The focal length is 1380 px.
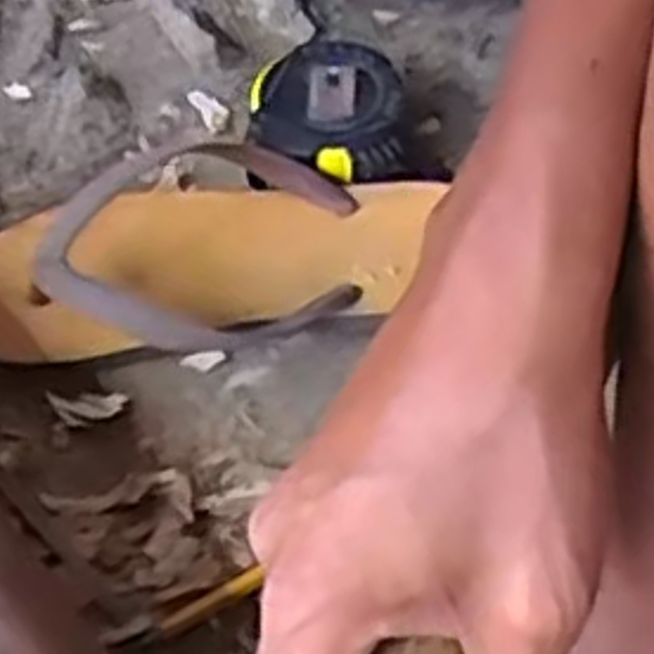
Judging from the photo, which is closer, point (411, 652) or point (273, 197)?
point (411, 652)

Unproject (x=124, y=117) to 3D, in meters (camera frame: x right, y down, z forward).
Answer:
(-0.104, -0.108, 0.708)

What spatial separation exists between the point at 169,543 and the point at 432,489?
289 millimetres

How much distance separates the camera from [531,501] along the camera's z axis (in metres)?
0.295

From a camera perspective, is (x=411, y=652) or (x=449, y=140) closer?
(x=411, y=652)

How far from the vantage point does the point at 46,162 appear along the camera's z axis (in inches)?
27.49

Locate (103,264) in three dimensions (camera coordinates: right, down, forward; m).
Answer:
(-0.105, -0.030, 0.651)

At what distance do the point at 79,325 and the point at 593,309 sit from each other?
0.362 m

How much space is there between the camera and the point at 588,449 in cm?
29.9

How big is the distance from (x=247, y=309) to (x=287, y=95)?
113mm

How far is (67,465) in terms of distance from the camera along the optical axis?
23.48 inches

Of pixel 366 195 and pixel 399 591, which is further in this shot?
pixel 366 195

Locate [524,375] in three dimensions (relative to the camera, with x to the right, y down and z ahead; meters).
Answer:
(0.043, 0.010, 0.296)

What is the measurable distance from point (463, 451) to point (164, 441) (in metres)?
0.321

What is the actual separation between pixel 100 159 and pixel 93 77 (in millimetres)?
52

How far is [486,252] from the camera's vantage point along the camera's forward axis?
309 mm

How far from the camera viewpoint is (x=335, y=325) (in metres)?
0.624

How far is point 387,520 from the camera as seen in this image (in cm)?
29.9

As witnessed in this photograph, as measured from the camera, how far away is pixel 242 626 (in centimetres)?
53.8

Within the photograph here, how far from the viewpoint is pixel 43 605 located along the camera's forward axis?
46.9 centimetres

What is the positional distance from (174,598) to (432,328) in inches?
10.87
